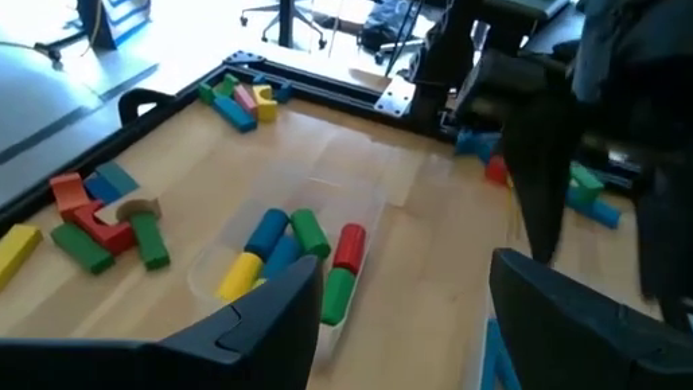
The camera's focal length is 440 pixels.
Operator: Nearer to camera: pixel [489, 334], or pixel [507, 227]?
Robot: pixel [489, 334]
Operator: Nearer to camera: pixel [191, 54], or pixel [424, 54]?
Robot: pixel [424, 54]
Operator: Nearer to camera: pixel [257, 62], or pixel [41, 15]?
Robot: pixel [257, 62]
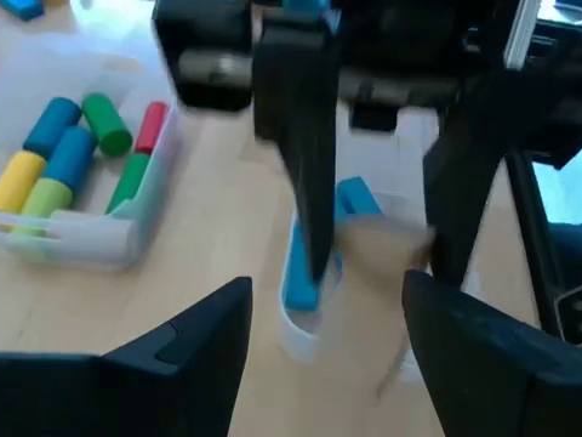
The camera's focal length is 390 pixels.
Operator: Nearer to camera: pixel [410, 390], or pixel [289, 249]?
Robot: pixel [410, 390]
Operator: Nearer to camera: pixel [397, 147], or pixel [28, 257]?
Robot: pixel [28, 257]
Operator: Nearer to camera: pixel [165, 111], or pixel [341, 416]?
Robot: pixel [341, 416]
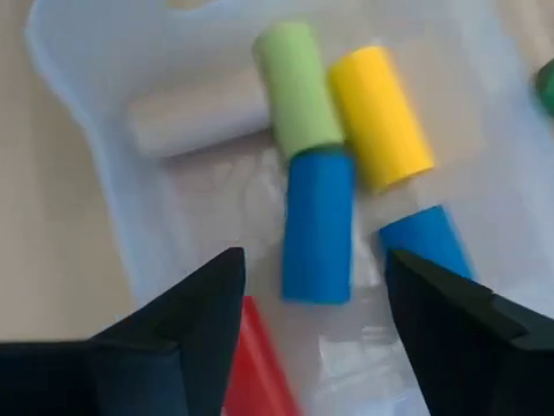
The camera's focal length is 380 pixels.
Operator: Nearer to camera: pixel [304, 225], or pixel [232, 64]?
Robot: pixel [304, 225]
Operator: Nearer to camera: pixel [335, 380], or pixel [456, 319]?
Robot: pixel [456, 319]
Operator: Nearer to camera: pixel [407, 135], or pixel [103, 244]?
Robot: pixel [407, 135]
